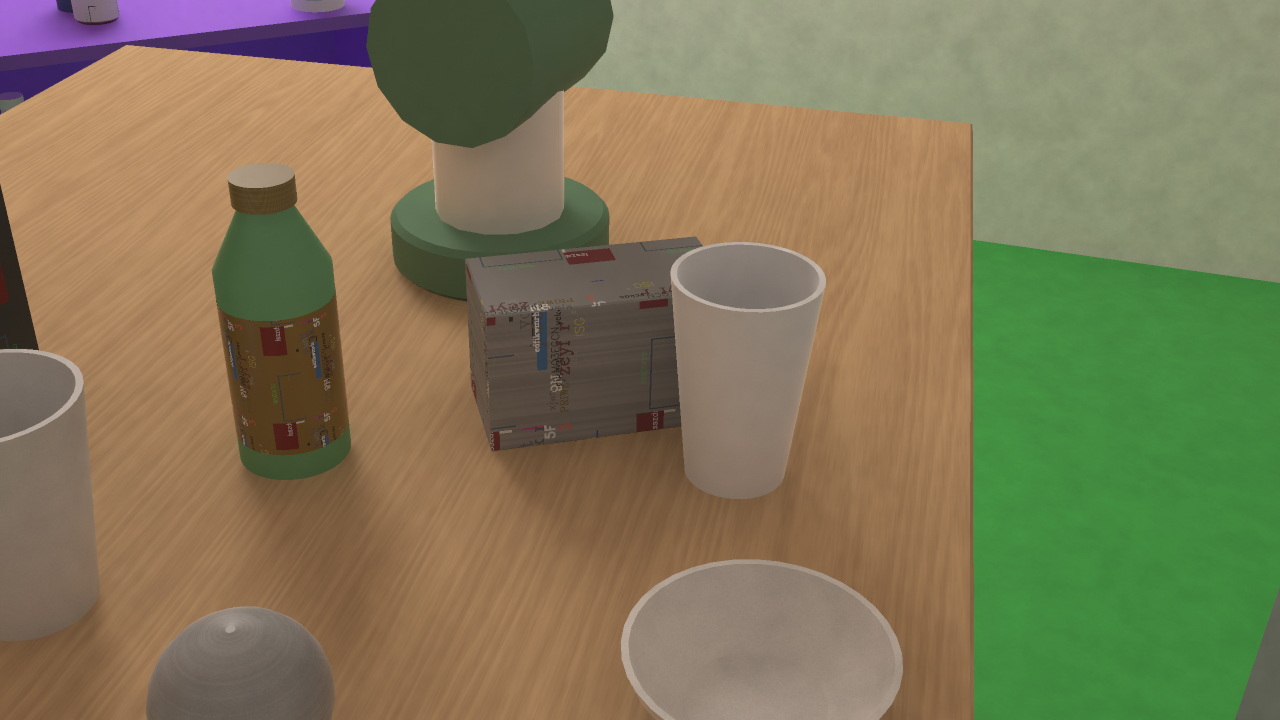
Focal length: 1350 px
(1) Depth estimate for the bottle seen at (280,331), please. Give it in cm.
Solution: 63.1 cm
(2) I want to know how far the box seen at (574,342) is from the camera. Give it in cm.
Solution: 67.8 cm
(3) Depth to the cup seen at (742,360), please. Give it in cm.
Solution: 61.8 cm
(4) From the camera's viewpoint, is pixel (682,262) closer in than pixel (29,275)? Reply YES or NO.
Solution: YES
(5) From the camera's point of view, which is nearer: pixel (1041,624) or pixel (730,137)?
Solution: pixel (730,137)
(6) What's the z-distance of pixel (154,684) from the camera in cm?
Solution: 47.8 cm
